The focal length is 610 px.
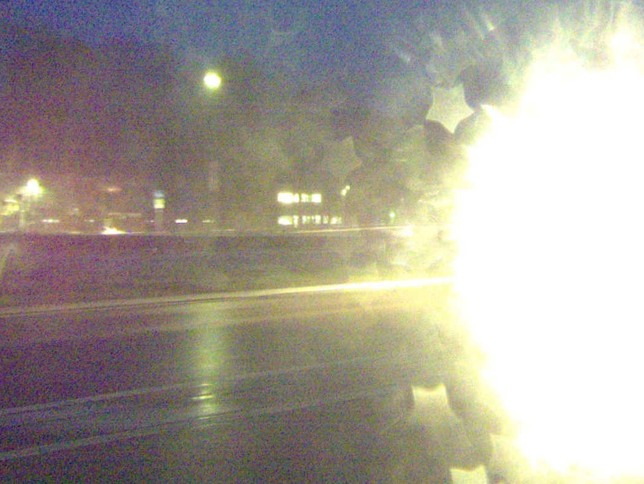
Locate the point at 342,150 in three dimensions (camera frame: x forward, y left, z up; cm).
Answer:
(5936, -204, 855)

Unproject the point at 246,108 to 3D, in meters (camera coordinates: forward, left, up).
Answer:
(55.36, 7.01, 11.83)

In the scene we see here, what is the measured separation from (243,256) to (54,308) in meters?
5.72

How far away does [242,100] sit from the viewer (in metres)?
55.7

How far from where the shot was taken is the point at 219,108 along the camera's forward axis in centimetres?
5399

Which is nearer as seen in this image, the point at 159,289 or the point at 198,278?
the point at 159,289

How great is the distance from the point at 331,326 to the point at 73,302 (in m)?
4.56

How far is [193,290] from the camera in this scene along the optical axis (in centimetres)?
1158

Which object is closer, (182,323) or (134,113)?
(182,323)

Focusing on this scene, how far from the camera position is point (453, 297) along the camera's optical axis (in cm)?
1193

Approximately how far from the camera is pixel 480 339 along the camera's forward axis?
801 centimetres

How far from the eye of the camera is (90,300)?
405 inches

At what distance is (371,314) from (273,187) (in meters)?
45.1

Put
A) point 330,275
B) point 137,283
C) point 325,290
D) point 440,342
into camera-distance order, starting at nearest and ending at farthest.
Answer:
point 440,342, point 137,283, point 325,290, point 330,275

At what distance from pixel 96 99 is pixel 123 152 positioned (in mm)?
4586

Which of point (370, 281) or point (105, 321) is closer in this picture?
point (105, 321)

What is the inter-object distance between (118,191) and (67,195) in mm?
3685

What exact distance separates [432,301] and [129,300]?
559 centimetres

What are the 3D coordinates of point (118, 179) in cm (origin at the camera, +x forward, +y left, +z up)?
(4487, 1539, 450)

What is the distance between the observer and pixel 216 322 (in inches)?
349

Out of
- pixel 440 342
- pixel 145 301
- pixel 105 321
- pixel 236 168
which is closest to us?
pixel 440 342

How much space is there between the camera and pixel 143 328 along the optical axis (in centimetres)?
814

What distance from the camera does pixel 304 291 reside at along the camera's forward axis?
1269 cm
